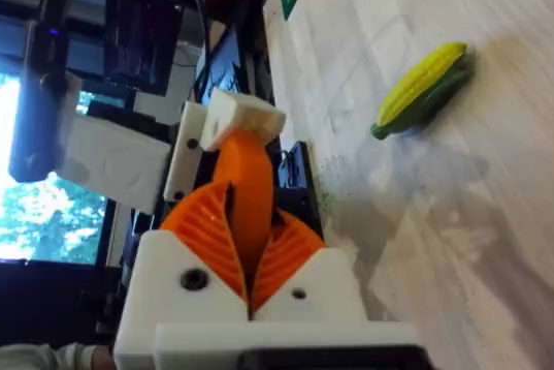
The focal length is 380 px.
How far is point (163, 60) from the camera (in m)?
1.920
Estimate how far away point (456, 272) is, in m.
0.256
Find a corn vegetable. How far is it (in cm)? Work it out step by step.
Position in the image: (424, 86)
Endpoints: (404, 75), (440, 109)
Size in pixels = sqrt((440 - 404)^2 + (109 - 75)^2) = 50 px
Real size ≈ 3.9 cm
Distance from the camera = focal length * real size / size in pixels = 380 * 3.9 / 50 = 29.6 cm
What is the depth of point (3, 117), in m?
2.702
